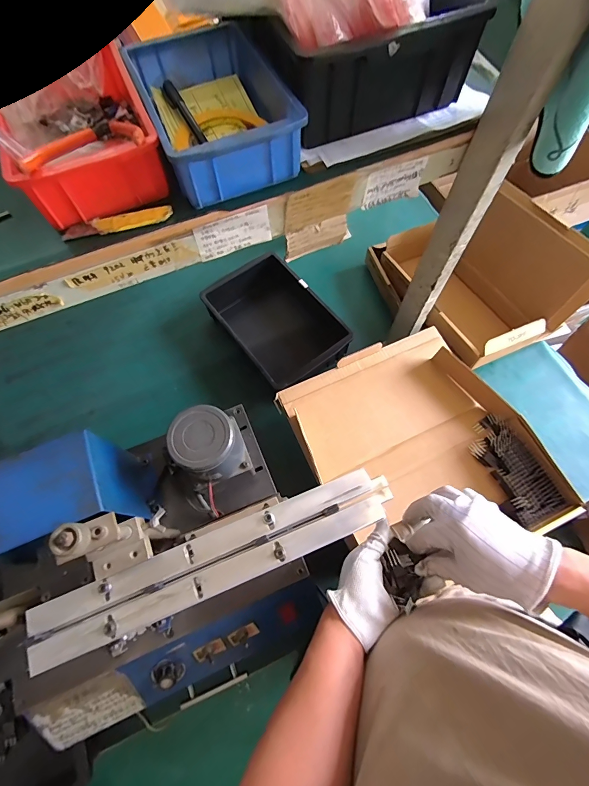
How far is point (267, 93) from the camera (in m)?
0.343
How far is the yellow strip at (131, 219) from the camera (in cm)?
34.9
